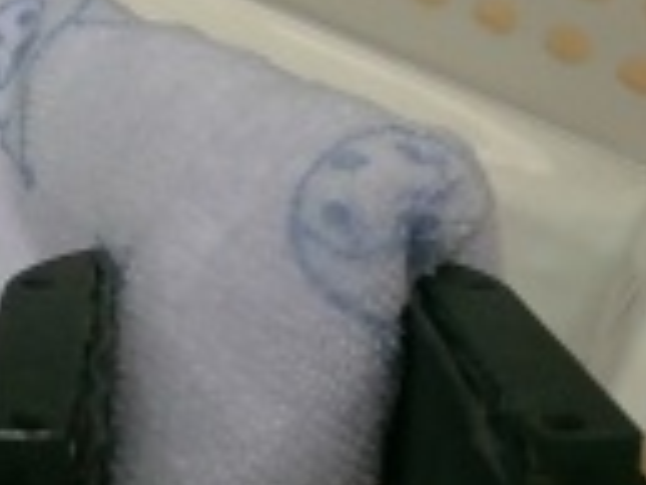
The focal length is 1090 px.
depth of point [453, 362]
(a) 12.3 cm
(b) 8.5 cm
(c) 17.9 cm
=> b
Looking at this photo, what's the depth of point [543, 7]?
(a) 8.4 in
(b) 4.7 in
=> a
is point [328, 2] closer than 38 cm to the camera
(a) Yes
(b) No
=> a
